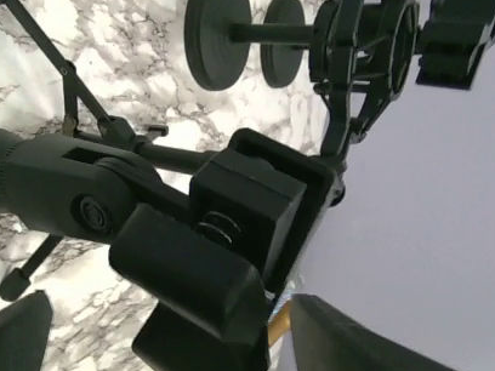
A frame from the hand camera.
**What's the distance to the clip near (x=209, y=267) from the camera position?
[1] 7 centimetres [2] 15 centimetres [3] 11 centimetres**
3

